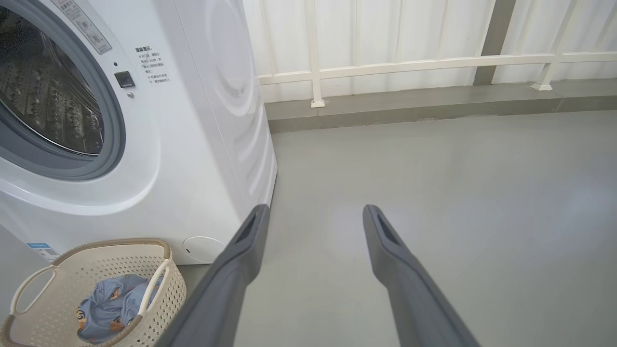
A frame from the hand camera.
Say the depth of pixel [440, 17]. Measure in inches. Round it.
40in.
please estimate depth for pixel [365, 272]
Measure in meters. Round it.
0.55m.
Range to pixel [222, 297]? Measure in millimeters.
59mm.
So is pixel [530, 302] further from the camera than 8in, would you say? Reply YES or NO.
YES.
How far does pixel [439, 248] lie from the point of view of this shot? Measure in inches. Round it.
23in.
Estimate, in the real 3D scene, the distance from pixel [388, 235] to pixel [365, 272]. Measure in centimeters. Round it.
51cm.
